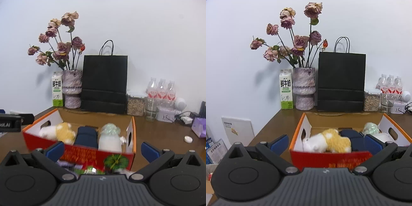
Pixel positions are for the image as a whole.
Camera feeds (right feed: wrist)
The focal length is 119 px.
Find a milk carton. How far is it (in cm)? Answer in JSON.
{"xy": [286, 89], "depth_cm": 64.6}
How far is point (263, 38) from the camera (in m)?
0.632
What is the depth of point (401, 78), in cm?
67.8
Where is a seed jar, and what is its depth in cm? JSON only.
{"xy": [371, 100], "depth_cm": 64.4}
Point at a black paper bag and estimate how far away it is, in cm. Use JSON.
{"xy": [341, 82], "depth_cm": 61.7}
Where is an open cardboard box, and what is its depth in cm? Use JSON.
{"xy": [330, 157], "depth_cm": 24.1}
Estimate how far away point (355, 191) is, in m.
0.042
